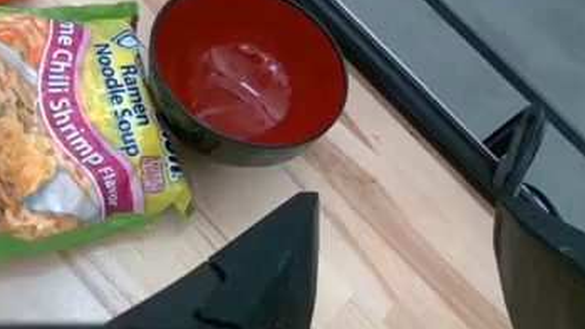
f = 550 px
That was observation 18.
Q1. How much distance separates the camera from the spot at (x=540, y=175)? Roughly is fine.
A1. Around 1760 millimeters

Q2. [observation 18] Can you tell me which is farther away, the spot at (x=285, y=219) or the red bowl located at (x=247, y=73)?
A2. The red bowl located at (x=247, y=73)

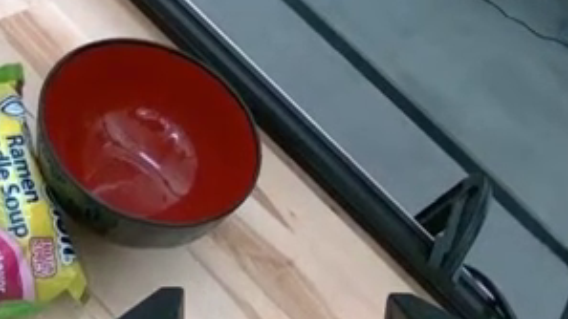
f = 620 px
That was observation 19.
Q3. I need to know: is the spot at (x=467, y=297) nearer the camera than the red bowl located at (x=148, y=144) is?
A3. No

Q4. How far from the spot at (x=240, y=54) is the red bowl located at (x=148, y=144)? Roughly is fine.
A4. Around 139 millimeters

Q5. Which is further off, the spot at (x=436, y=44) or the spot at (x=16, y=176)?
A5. The spot at (x=436, y=44)

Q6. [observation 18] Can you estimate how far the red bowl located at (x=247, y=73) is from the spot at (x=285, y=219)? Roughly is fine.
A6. Around 257 millimeters

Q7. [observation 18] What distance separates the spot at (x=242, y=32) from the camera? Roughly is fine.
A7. Around 345 millimeters

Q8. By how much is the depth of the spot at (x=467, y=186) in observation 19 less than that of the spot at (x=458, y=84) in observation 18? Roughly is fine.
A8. 1380 millimeters

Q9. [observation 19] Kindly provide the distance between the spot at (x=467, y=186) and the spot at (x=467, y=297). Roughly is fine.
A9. Around 80 millimeters

